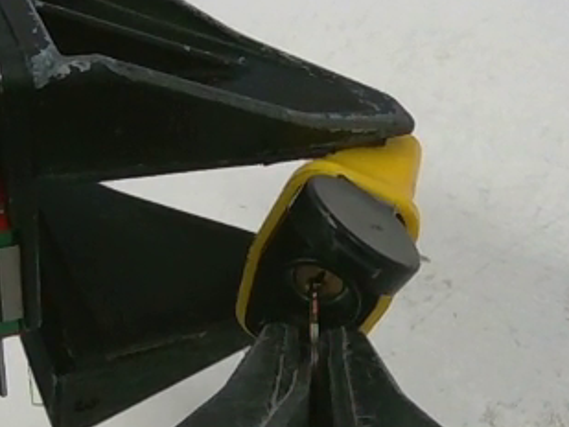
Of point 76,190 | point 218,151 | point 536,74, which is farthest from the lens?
point 536,74

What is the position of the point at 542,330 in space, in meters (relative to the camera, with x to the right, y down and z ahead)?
(0.109, 0.050, 0.331)

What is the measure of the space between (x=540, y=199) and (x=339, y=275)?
242 mm

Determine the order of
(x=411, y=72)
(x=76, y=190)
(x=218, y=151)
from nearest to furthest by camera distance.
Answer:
(x=218, y=151) < (x=76, y=190) < (x=411, y=72)

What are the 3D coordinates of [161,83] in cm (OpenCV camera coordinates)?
(-2.0, -2.2, 13.6)

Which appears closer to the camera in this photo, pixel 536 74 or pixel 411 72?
pixel 536 74

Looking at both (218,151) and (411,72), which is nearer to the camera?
(218,151)

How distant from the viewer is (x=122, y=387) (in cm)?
18.3

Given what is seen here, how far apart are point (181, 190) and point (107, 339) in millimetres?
300

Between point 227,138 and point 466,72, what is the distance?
31.7 centimetres

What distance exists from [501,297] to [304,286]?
0.688 feet

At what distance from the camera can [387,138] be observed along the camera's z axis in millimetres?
172

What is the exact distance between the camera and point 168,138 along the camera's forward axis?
144 mm

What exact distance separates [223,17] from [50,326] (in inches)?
16.39

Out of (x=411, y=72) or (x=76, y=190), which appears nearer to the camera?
(x=76, y=190)

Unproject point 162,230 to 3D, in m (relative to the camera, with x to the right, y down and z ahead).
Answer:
(-0.030, 0.005, 0.203)

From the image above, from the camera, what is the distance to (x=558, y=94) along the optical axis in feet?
1.326

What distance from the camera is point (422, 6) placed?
488 millimetres

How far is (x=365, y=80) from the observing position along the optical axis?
0.470m

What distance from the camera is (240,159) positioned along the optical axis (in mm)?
154

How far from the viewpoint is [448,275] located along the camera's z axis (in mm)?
367

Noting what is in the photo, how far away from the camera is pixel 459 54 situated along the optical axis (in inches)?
17.73
